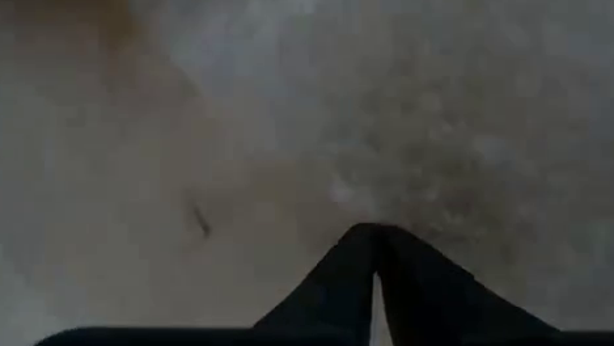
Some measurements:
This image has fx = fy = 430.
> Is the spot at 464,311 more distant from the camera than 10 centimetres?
Nope.
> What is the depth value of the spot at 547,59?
About 8.3 centimetres.
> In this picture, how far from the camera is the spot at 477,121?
About 9.0 centimetres.
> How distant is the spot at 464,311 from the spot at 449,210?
About 3.7 centimetres.
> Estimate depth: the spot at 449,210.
About 9.4 centimetres.
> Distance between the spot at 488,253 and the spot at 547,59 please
About 4.4 centimetres.
